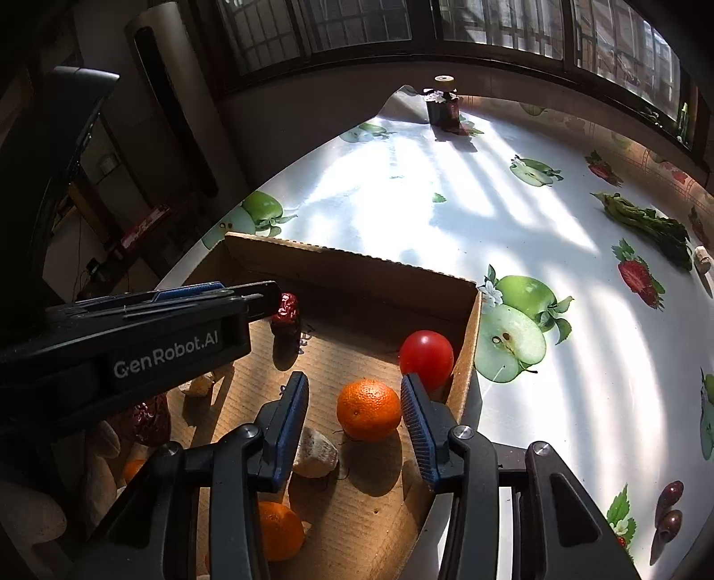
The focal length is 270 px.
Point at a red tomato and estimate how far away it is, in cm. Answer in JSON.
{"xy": [426, 357], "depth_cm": 13.3}
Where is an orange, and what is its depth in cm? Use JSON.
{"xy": [368, 410], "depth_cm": 11.8}
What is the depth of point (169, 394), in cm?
16.9
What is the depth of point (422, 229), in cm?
22.9
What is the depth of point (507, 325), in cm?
16.2
